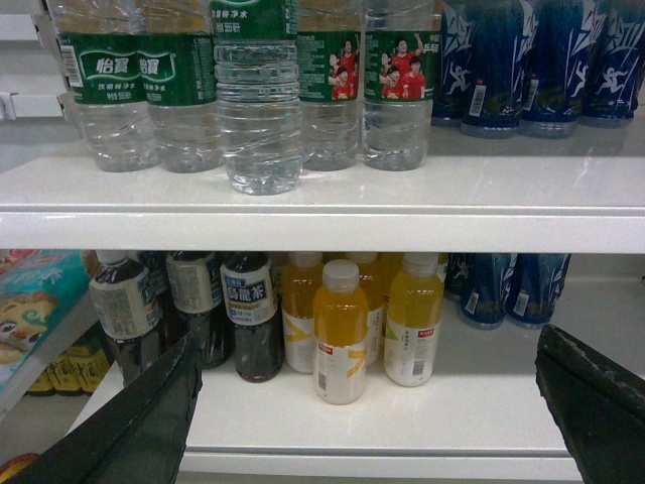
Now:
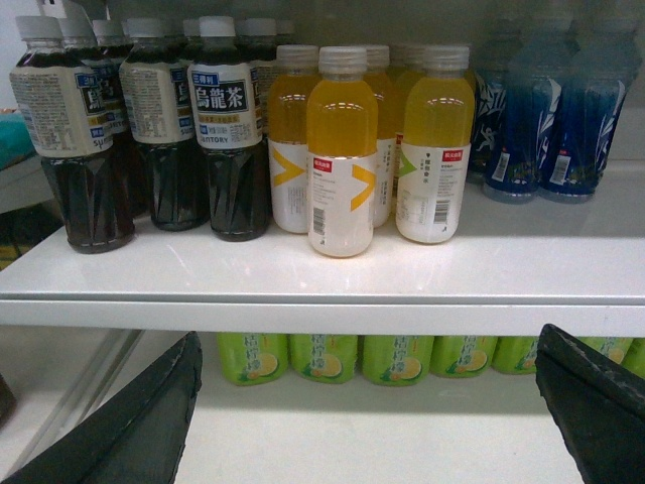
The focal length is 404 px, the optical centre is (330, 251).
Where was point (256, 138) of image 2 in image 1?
[273, 312]
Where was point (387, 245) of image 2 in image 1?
[377, 387]
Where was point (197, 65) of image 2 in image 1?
[228, 270]
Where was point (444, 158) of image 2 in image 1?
[419, 335]
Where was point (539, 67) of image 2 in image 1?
hidden
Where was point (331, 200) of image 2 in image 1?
[331, 371]
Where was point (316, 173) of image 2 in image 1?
[321, 353]
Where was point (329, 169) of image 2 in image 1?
[330, 353]
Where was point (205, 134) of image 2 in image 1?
[234, 315]
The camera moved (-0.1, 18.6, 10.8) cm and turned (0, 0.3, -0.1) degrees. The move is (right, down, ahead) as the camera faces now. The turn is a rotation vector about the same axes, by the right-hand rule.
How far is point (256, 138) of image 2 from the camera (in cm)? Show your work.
Same point in image 1: (273, 312)
Lens distortion: small
Corrected for the turn = (273, 312) rotated by (0, -0.3, 0.1) degrees = (271, 312)
Shift in y = 312 − 138 = 174 px
Pixels from centre = 312 − 251 = 61 px
Depth = (focal length × move down − pixels from centre × move ahead) / shift = (404 × 18.6 − 61 × 10.8) / 174 = (7514.4 − 658.8) / 174 = 6855.6 / 174 = 39.4 cm
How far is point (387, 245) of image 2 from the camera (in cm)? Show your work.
Same point in image 1: (377, 387)
Lens distortion: small
Corrected for the turn = (377, 387) rotated by (0, -0.3, 0.1) degrees = (375, 387)
Shift in y = 387 − 245 = 142 px
Pixels from centre = 387 − 251 = 136 px
Depth = (focal length × move down − pixels from centre × move ahead) / shift = (404 × 18.6 − 136 × 10.8) / 142 = (7514.4 − 1468.8) / 142 = 6045.6 / 142 = 42.6 cm
